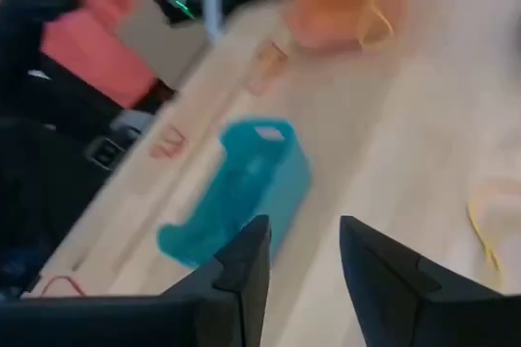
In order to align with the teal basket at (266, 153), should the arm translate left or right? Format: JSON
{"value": "left"}
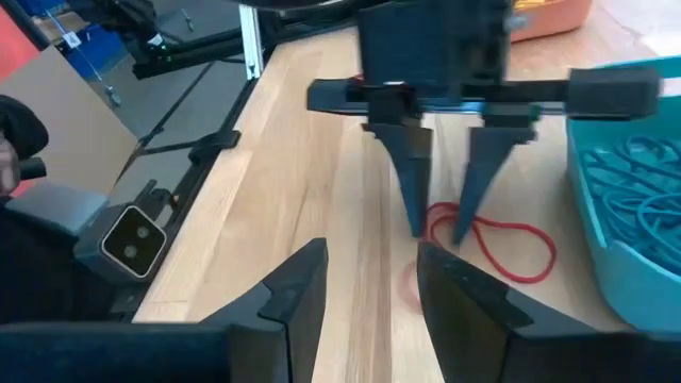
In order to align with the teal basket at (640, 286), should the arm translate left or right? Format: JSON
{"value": "right"}
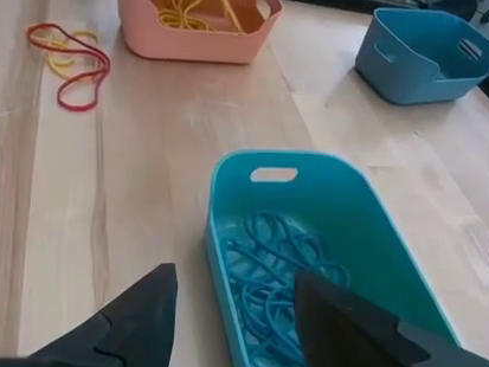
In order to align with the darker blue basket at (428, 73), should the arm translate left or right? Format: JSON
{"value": "right"}
